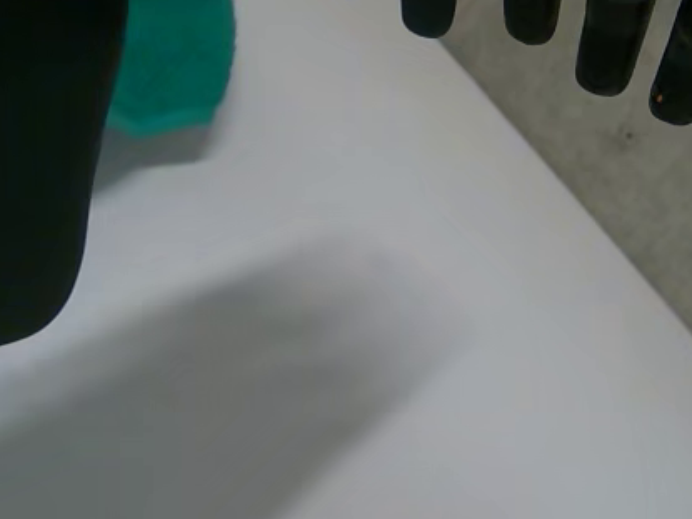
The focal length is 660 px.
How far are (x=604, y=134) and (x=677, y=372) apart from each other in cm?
23.2

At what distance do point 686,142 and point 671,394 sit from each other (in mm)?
232

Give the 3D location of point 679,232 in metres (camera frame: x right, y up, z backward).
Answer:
(0.313, 0.025, -0.591)

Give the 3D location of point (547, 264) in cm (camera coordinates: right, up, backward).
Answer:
(15.7, -0.4, -50.1)

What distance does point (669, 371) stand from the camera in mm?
516

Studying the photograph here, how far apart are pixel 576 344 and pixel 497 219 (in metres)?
0.11

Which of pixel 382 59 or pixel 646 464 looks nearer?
pixel 646 464

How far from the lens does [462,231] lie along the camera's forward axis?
0.45 meters

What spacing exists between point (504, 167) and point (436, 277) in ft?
0.71

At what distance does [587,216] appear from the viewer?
62.7 centimetres

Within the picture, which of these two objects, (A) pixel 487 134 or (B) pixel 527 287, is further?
(A) pixel 487 134

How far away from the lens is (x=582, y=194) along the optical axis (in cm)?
63.3

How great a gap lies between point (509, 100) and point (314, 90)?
282mm

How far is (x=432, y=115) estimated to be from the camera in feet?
1.77

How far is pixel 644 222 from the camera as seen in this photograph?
607mm

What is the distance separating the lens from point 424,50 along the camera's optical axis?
63.2 centimetres

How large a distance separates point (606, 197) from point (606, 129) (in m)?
0.07

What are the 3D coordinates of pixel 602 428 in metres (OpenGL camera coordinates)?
(0.161, -0.106, -0.398)

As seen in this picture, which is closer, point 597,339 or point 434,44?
point 597,339

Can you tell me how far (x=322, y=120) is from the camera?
1.400ft

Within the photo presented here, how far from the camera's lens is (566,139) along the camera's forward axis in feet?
2.07
